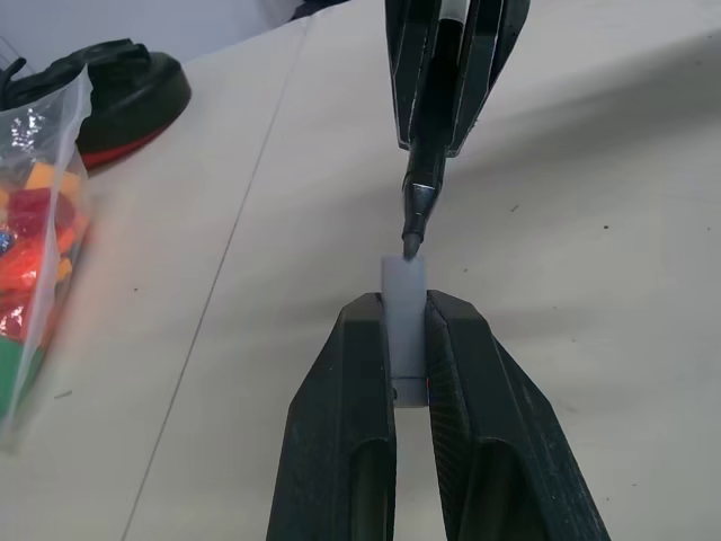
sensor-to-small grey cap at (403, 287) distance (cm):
9.2
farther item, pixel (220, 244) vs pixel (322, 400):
pixel (220, 244)
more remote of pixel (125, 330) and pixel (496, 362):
pixel (125, 330)
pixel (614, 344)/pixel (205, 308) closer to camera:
pixel (614, 344)
